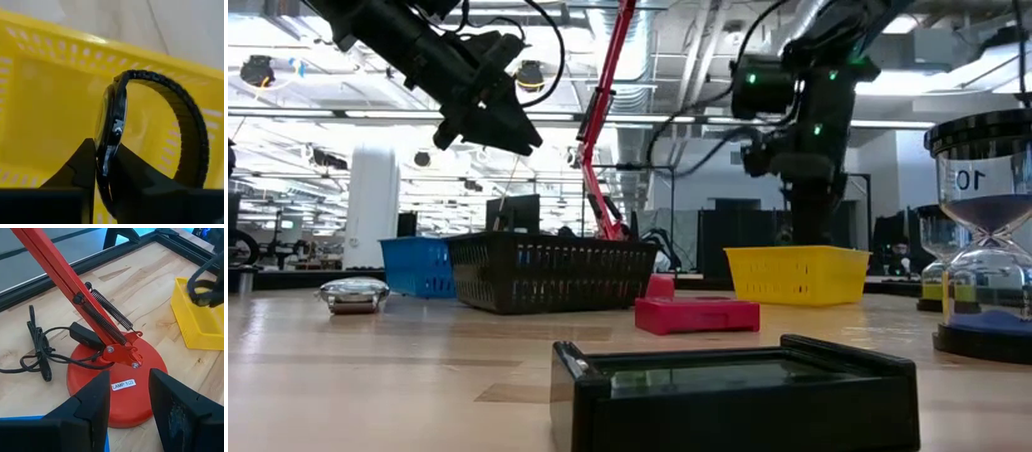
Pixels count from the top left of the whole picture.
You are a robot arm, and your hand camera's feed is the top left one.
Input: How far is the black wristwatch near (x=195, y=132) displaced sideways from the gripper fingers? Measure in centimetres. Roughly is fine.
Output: right: 4 centimetres
